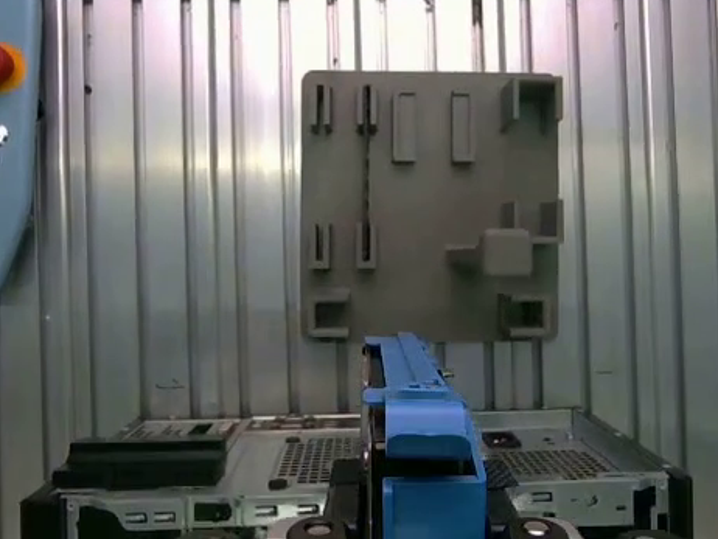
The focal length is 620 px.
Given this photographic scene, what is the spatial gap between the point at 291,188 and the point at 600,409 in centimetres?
31.2

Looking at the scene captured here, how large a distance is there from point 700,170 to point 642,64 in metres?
0.101

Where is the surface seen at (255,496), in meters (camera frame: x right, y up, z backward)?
(-0.055, -0.121, -0.333)

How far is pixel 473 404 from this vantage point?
503 millimetres

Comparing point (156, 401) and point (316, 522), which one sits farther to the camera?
point (156, 401)

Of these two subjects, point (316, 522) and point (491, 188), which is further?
point (491, 188)

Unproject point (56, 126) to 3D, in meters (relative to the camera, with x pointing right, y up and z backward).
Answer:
(-0.246, 0.116, -0.502)

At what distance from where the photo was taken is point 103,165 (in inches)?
19.79

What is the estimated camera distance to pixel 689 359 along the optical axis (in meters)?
0.503

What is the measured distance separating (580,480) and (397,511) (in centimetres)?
24.6

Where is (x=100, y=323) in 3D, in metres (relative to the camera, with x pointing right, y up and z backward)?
(-0.209, -0.044, -0.505)

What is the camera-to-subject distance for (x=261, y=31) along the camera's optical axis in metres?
0.502

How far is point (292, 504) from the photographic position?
13.03 inches

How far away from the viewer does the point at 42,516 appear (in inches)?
12.95

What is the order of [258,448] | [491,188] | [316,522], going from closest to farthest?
[316,522] < [258,448] < [491,188]

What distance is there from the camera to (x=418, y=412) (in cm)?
13.4

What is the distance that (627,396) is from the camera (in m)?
0.503

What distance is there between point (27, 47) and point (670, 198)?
523mm

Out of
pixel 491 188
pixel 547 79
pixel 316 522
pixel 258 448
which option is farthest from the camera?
pixel 491 188

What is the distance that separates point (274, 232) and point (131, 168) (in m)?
0.127

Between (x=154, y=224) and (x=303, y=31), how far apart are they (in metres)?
0.199

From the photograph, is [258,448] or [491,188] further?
[491,188]

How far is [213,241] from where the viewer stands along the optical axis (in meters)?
0.505
